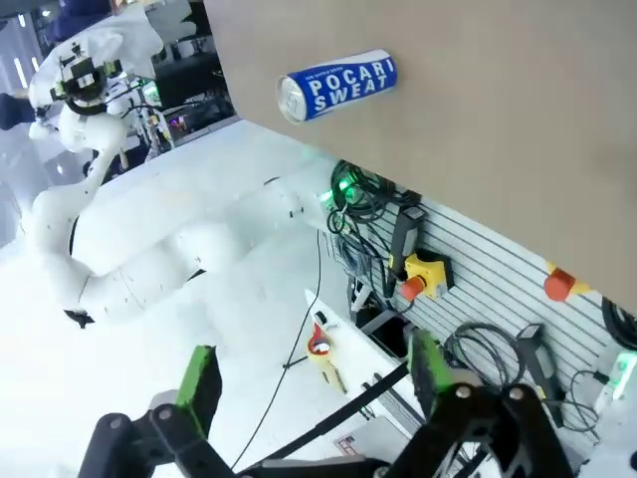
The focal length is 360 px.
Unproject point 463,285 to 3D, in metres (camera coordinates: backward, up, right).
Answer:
(-0.675, -0.079, 0.290)

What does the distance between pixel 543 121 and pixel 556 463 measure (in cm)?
28.3

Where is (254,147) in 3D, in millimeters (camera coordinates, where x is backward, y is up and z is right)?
(-1733, 493, -324)

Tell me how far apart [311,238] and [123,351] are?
128.8 cm

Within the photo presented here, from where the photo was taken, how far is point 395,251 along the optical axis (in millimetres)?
732

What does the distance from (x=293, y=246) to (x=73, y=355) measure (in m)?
1.424

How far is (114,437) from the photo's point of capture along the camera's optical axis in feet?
0.273

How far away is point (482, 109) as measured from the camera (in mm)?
306

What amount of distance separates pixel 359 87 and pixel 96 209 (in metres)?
1.482

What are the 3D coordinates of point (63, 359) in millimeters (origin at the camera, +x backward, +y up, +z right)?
(-1523, -616, -1382)

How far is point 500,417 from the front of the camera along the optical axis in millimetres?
92

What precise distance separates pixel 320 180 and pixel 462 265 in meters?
0.353

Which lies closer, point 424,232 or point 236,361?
point 424,232

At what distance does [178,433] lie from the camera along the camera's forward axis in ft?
0.288

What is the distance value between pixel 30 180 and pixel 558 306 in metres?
5.227

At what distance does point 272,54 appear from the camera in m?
0.557

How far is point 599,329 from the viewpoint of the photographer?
0.421 metres

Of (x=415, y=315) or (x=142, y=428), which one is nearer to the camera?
(x=142, y=428)

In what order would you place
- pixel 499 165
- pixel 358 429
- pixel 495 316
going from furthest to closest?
pixel 358 429 > pixel 495 316 > pixel 499 165

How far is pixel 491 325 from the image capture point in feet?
2.118

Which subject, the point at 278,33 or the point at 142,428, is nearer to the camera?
the point at 142,428

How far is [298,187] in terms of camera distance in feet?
2.544

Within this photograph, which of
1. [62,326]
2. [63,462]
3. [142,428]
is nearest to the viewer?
[142,428]
